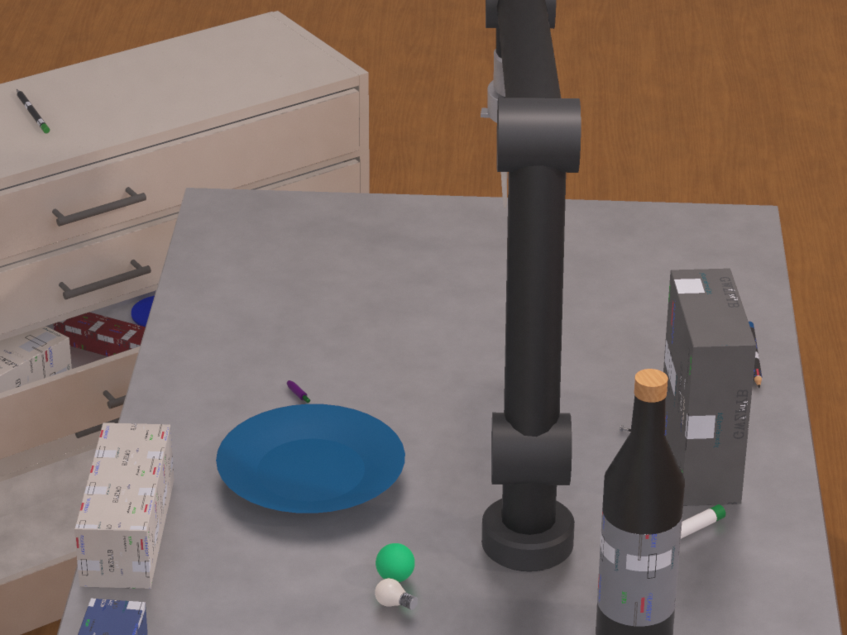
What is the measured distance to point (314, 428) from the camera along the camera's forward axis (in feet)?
8.550

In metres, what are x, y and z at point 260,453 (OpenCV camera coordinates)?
(-0.178, 0.148, 2.571)

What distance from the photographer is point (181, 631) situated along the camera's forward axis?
2.323m

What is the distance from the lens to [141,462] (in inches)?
95.98

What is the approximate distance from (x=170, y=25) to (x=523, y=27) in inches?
100.48

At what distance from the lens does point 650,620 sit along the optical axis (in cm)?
226.9

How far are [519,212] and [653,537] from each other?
0.339m

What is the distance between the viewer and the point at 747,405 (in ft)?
8.002

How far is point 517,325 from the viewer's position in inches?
91.27

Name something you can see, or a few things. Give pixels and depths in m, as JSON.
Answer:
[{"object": "box", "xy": [125, 506], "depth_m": 2.373}]

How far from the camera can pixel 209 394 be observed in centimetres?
267.8

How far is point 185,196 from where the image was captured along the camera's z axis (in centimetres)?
307.1

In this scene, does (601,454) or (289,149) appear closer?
(601,454)

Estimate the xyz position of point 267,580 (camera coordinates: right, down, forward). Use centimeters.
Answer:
(-15.8, 26.6, 239.3)

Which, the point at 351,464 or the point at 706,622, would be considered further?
the point at 351,464

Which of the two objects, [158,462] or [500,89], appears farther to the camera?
[500,89]

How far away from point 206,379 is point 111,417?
0.598 metres

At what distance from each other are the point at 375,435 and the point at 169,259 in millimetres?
480
